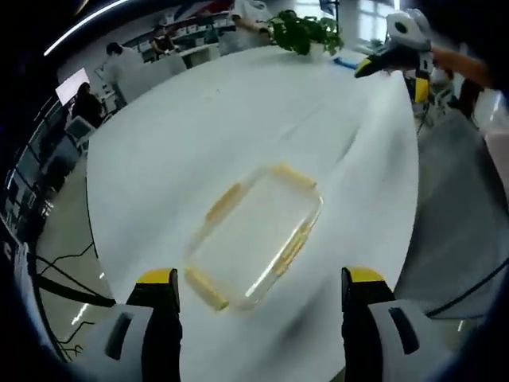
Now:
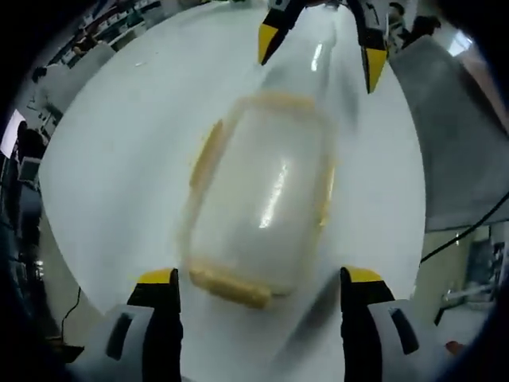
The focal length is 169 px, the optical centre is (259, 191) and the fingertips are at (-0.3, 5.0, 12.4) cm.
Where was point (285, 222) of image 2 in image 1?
[259, 265]
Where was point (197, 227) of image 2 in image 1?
[201, 247]
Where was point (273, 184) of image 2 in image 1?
[261, 240]
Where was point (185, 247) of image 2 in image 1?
[188, 256]
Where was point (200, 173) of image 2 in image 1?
[215, 214]
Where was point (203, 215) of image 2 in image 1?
[206, 242]
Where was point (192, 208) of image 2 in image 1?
[200, 235]
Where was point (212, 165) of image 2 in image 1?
[225, 212]
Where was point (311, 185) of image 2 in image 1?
[286, 246]
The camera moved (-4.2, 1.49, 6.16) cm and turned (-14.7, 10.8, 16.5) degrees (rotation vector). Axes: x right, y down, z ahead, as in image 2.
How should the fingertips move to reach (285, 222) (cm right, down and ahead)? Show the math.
Match in image 1: (259, 265)
Lens distortion: small
With the camera's turn undone = (259, 265) rotated by (14.7, -10.8, -16.5) degrees = (242, 220)
Parallax in x = 242 - 285 = -43 px
Pixels from centre = 242 - 259 = -17 px
Depth = (focal length * move right - pixels from centre * move ahead) / parallax = (169 * (-4.2) - (-17) * 6.16) / (-43) = (-709.8 - (-104.72)) / (-43) = -605.08 / (-43) = 14.1 cm
Right of the camera = (x - centre x) * depth / focal length = (285 - 259) * 14.1 / 169 = 2.2 cm
Down from the camera = (y - centre y) * depth / focal length = (222 - 191) * 14.1 / 169 = 2.6 cm
Offset = (right, down, depth) - fingertips = (2.2, 2.6, 14.1) - (-0.3, 5.0, 12.4) = (2.5, -2.4, 1.7) cm
Between the fingers? no
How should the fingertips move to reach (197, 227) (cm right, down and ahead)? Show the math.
Match in image 1: (201, 247)
Lens distortion: small
With the camera's turn undone = (201, 247) rotated by (14.7, -10.8, -16.5) degrees = (181, 223)
Parallax in x = 181 - 197 = -16 px
Pixels from centre = 181 - 259 = -78 px
Depth = (focal length * move right - pixels from centre * move ahead) / parallax = (169 * (-4.2) - (-78) * 6.16) / (-16) = (-709.8 - (-480.48)) / (-16) = -229.32 / (-16) = 14.3 cm
Right of the camera ≈ -5.6 cm
Down from the camera ≈ 3.3 cm
Offset = (right, down, depth) - fingertips = (-5.6, 3.3, 14.3) - (-0.3, 5.0, 12.4) = (-5.3, -1.7, 1.9) cm
Between the fingers? no
